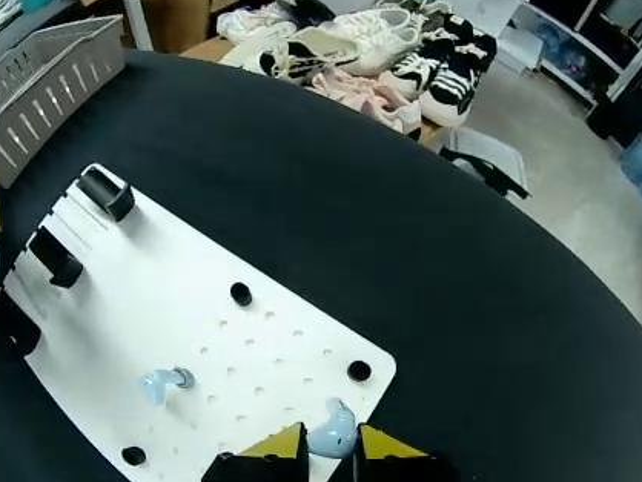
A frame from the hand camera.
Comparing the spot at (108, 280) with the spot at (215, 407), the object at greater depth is the spot at (108, 280).
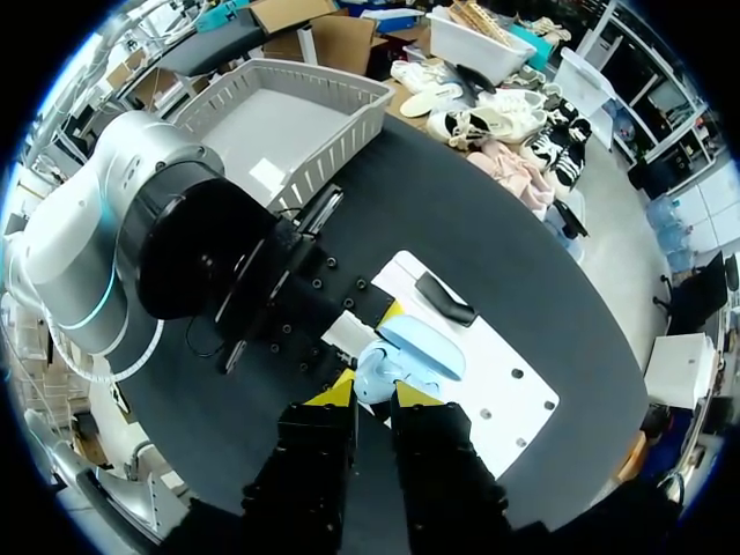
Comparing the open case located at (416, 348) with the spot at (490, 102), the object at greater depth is the spot at (490, 102).
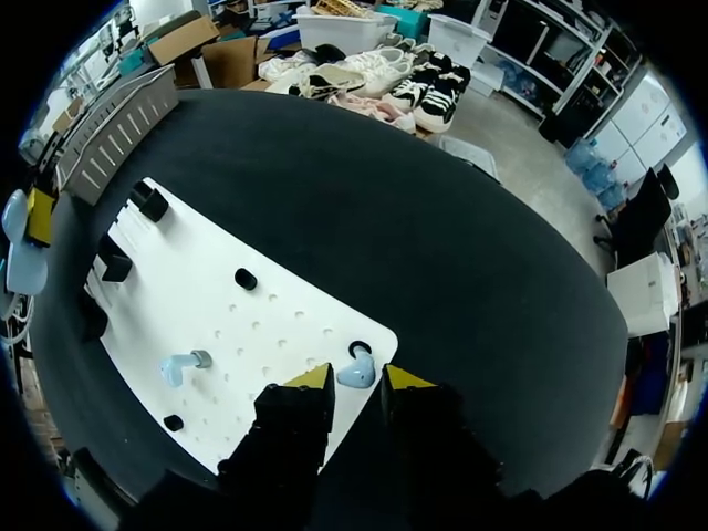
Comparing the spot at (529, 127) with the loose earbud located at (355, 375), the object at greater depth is the spot at (529, 127).
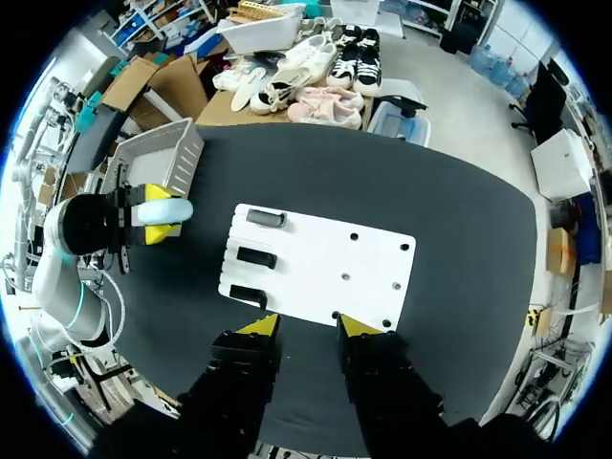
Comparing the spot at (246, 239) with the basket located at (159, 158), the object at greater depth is the basket located at (159, 158).
